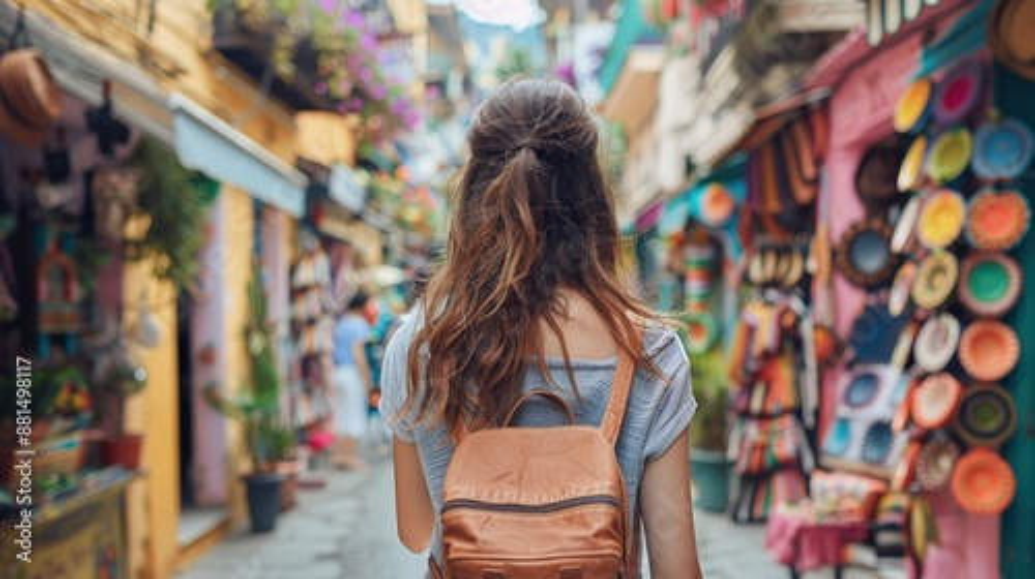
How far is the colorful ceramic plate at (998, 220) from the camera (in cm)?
375.6
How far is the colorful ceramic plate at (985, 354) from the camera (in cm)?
383.4
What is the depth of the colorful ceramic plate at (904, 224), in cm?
433.0
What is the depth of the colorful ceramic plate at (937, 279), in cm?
403.1
